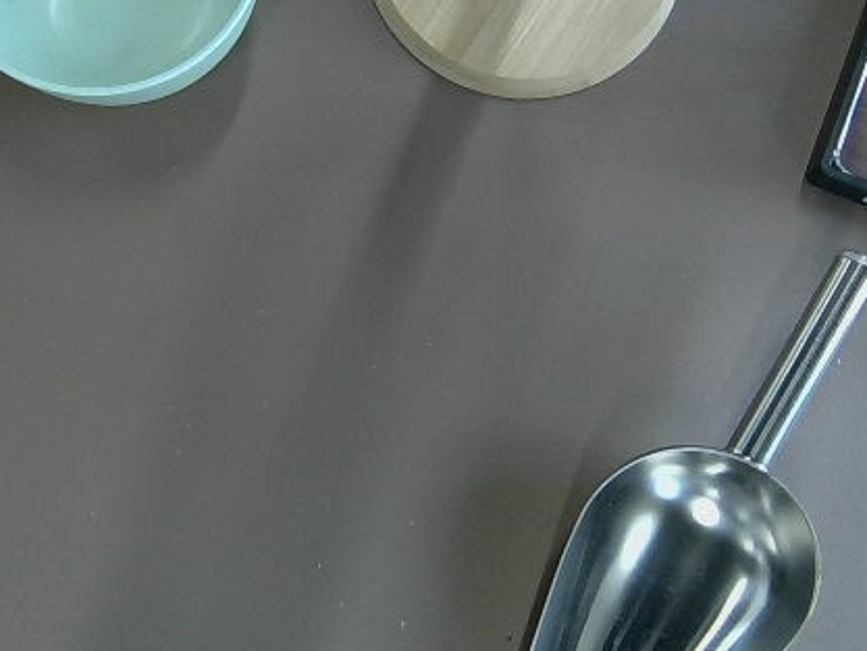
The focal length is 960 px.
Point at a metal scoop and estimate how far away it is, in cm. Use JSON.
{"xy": [687, 577], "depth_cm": 38.8}
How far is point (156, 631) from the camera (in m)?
0.404
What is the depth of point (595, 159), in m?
0.440
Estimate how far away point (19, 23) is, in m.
0.413
